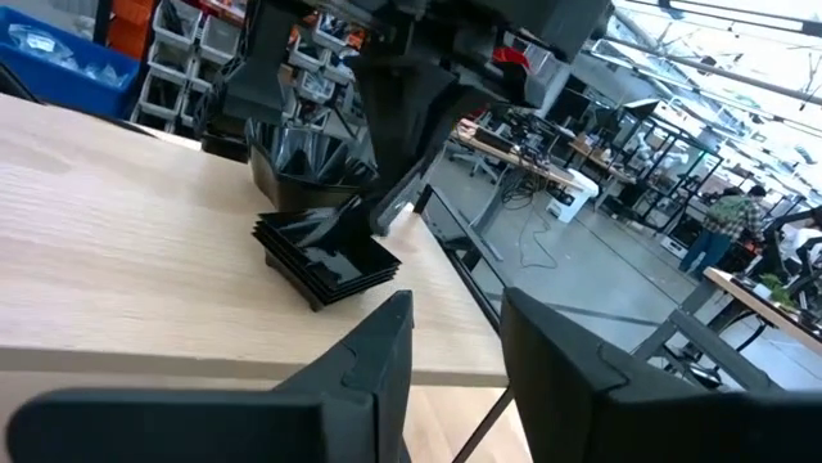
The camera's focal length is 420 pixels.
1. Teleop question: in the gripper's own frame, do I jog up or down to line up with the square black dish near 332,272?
Down.
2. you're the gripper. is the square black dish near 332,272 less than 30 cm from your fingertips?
Yes.
